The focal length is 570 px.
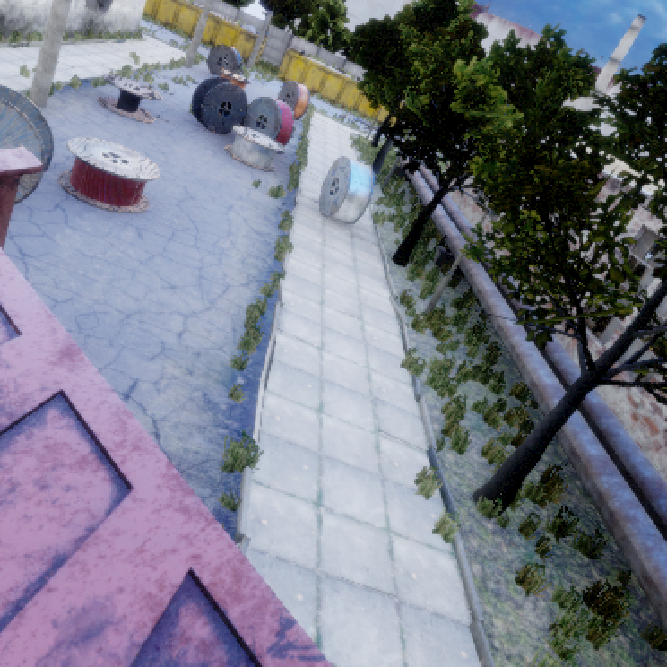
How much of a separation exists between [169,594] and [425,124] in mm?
14275

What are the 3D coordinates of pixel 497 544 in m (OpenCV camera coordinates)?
(2.33, 2.97, 8.83)

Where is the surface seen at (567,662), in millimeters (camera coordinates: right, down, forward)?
(2548, 3573, 6956)

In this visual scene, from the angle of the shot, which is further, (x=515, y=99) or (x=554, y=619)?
(x=515, y=99)

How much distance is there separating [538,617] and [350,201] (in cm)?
1284

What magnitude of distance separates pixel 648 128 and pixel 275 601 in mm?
7130

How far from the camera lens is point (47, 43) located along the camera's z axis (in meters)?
14.9

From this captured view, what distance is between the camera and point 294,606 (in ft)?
20.9

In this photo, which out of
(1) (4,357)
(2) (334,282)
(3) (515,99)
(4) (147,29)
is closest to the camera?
(1) (4,357)

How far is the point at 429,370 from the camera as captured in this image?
498 inches

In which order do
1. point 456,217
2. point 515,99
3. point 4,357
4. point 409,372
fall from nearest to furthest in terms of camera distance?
point 4,357 → point 409,372 → point 515,99 → point 456,217

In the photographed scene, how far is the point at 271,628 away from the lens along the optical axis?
239cm

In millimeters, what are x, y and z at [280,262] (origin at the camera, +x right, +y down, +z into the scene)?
(-1338, -1802, 13994)

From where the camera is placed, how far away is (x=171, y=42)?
131 feet

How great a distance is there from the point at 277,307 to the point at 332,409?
2.81 metres

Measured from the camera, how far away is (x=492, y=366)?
1440 centimetres

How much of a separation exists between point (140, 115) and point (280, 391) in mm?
14664

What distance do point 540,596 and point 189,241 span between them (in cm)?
931

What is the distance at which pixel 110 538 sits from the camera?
7.74ft

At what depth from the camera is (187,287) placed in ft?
35.8

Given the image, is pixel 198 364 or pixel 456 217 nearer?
pixel 198 364

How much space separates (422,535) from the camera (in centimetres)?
823

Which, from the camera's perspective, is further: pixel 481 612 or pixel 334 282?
pixel 334 282
